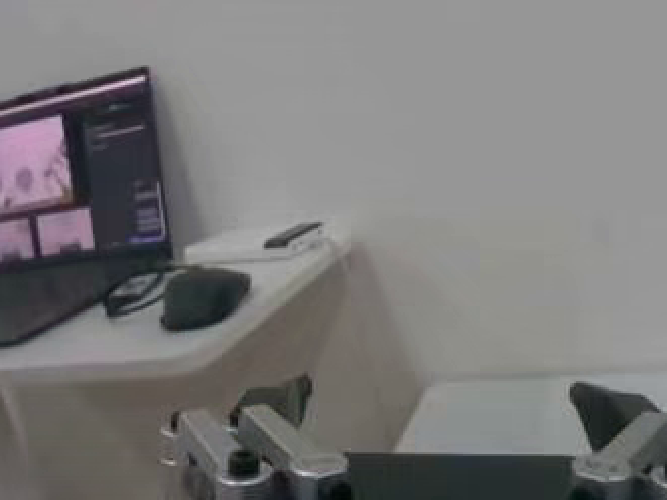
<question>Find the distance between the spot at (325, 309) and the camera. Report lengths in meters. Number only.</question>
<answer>0.87</answer>
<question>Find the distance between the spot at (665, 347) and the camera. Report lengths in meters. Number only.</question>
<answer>0.71</answer>
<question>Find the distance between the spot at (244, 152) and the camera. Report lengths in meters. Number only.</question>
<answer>0.86</answer>
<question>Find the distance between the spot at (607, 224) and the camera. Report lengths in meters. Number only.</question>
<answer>0.70</answer>
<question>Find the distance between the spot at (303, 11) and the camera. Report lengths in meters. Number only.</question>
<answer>0.78</answer>
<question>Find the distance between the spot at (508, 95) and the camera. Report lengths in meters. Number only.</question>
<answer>0.71</answer>
